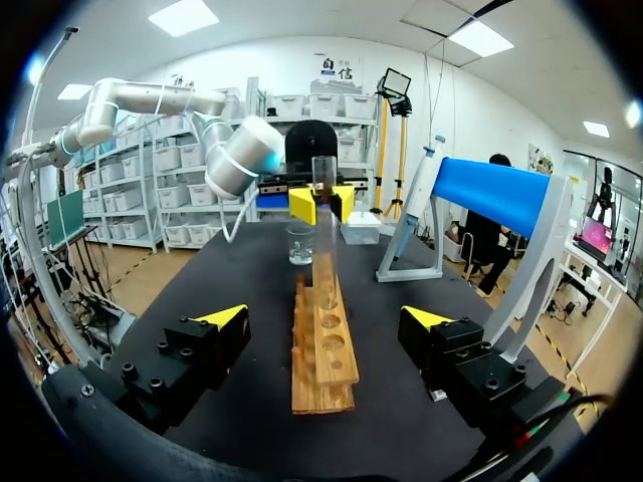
1. Is the pipette at <417, 206> or is the blue stand at <497, 194> the farther one from the camera? Answer in a sentence.
The pipette, it's more distant.
2. Range to point <163, 197>? (in inches) Tell me briefly.
Looks like 69.8 inches.
3. How far off is the tube at <324, 226> from whoever took this picture? (in inches) Answer in a sentence.
I'd say 7.7 inches.
4. Which of point <254, 233> and the rack at <323, 346> is at the front, depth-wise? Tell me briefly.
Closer: the rack at <323, 346>
5. How far is the pipette at <417, 206> away from point <203, 164>? (in inches) Answer in a sentence.
It comes to 82.6 inches.
6. Okay, point <330, 406> versus point <444, 149>: which one's closer to the camera? Answer in a sentence.
Pretty sure it's point <330, 406>.
